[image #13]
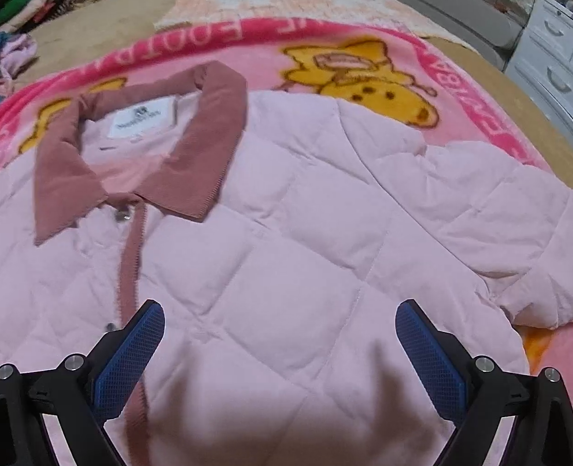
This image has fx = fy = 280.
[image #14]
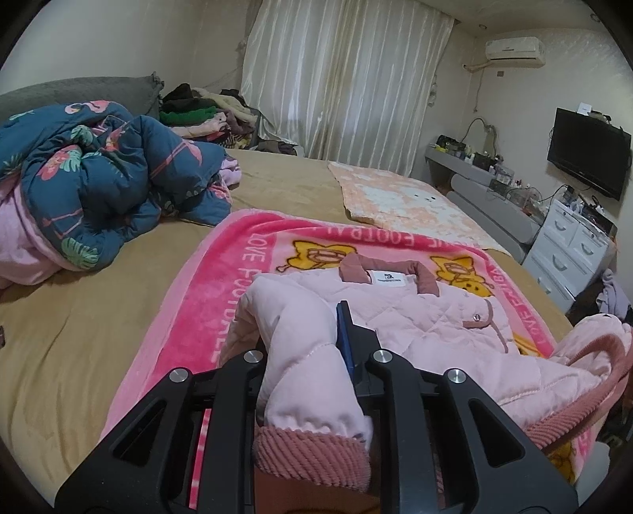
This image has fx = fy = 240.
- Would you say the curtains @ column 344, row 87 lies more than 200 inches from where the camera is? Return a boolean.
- False
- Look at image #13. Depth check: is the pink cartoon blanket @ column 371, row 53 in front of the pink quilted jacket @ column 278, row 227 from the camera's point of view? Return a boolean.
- False
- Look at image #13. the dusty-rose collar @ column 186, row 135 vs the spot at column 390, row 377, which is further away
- The dusty-rose collar @ column 186, row 135
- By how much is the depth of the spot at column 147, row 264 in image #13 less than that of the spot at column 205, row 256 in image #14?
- 13.2 inches
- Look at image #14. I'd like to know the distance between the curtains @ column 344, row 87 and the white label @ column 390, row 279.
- 95.9 inches
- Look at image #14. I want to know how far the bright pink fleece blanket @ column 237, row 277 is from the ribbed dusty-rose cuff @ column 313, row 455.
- 18.4 inches
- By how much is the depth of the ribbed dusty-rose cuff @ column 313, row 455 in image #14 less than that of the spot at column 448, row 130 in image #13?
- 9.3 inches
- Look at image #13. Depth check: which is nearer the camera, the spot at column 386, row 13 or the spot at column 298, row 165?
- The spot at column 298, row 165
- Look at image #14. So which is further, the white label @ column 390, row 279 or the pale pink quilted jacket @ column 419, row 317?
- The white label
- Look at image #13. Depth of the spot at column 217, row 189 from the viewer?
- 7.7 inches
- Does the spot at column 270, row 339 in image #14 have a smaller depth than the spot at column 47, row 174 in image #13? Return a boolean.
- True
